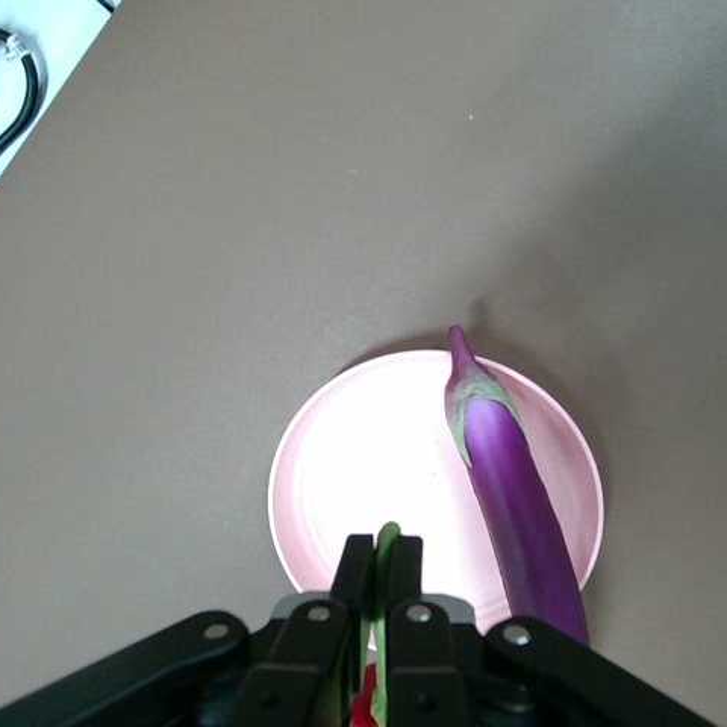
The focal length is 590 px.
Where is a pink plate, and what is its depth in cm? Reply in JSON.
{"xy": [365, 458], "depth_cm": 36.3}
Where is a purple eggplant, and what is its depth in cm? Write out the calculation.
Pixel: (541, 583)
Endpoints: (477, 500), (540, 479)
Apparent size = sqrt((540 - 477)**2 + (500 - 479)**2) = 66 px
Real size ~ 3.5 cm
Depth = focal length * real size / apparent size = 590 * 3.5 / 66 = 31.3 cm
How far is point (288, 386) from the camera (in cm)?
36.6
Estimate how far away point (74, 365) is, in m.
0.378
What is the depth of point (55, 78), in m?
0.353
